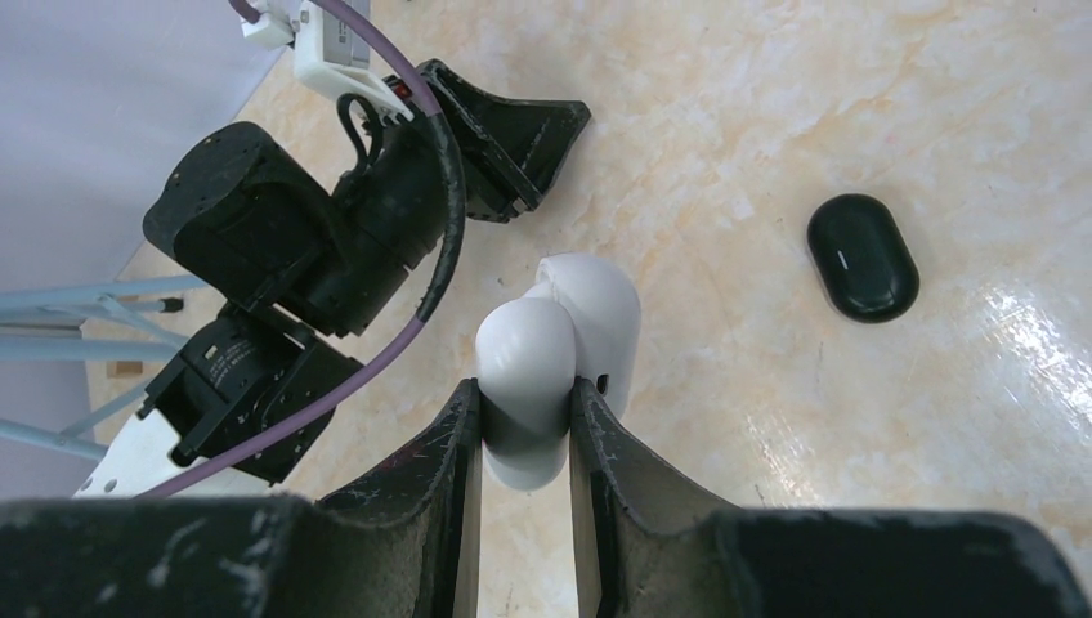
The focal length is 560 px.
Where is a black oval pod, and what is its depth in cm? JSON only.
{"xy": [862, 258], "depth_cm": 26.8}
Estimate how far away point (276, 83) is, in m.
0.622
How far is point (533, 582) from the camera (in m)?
0.378
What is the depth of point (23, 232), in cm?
70.2
